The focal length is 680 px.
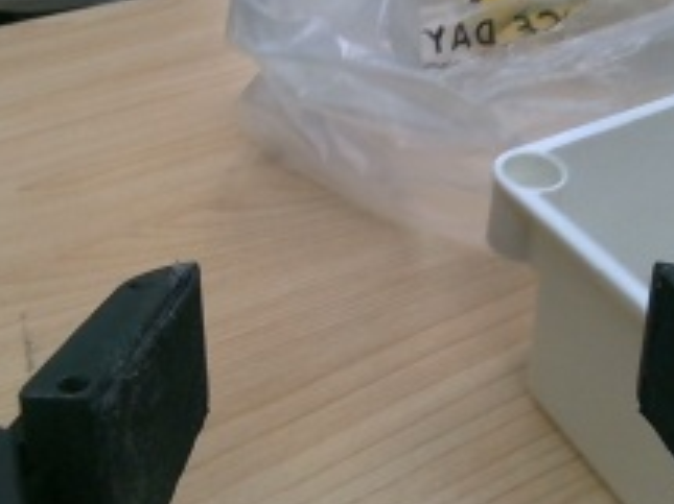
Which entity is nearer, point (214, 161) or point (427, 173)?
point (427, 173)

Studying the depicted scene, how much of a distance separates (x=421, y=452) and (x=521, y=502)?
1.27 inches

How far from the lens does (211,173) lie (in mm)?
314

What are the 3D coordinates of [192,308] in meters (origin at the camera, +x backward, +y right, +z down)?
(-0.097, -0.020, 0.008)

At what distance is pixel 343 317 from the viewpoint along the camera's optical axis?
246 millimetres

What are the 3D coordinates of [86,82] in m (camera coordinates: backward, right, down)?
(-0.378, -0.137, -0.093)

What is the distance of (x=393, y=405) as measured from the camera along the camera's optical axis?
21.8cm

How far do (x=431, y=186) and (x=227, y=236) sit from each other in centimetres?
8.8

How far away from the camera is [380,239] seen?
10.89 inches

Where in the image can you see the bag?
[503,36]

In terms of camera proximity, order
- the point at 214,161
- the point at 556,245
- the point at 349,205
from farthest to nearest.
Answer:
1. the point at 214,161
2. the point at 349,205
3. the point at 556,245

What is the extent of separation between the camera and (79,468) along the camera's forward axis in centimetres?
6.9

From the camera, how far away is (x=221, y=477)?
20.2cm

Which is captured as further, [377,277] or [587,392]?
[377,277]

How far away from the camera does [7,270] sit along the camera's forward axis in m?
0.27

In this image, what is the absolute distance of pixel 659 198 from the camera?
0.712 ft

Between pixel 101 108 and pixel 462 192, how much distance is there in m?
0.21

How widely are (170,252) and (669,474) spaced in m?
0.19
